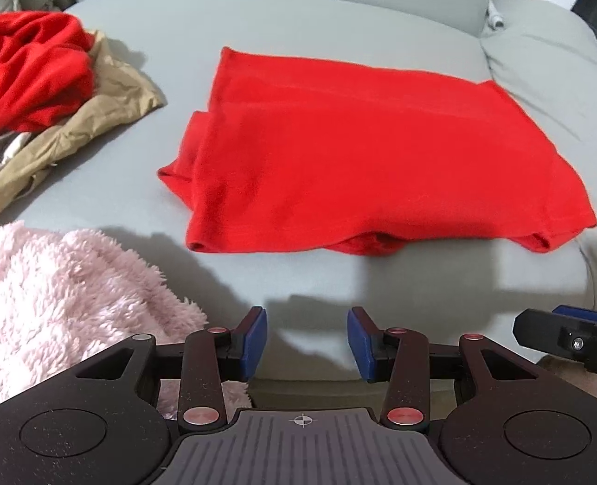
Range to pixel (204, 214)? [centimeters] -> Approx. 20.8 centimeters.
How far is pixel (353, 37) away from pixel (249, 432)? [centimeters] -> Approx. 52.4 centimeters.
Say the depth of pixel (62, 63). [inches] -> Approx. 8.2 inches.
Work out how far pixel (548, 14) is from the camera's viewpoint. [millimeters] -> Approx. 475 millimeters.
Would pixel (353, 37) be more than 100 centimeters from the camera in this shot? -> No.
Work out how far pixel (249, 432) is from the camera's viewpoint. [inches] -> Approx. 2.2 inches.
